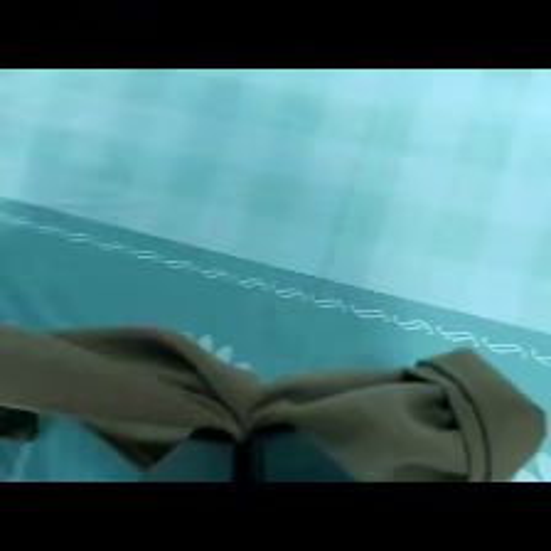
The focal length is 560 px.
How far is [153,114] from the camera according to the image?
1.799ft

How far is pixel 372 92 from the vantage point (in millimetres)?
510

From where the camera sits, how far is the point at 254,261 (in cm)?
50.9

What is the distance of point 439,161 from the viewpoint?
0.49m

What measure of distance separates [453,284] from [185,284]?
23.1 cm

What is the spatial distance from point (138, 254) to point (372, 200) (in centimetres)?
21.9

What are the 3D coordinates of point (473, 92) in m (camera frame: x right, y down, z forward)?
(0.202, -0.184, 0.488)

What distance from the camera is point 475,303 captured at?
459 millimetres

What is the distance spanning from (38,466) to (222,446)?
0.36 metres

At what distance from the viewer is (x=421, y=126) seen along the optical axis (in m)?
0.49

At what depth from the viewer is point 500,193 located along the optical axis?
1.539 ft

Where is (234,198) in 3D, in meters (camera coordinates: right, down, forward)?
(-0.004, -0.100, 0.521)

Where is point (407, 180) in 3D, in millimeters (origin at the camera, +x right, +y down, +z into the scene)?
(146, -109, 490)

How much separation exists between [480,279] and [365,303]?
3.71 inches

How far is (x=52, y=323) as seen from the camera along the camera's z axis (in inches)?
20.72

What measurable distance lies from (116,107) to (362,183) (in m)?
0.25

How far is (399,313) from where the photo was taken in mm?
472

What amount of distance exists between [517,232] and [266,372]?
0.24m
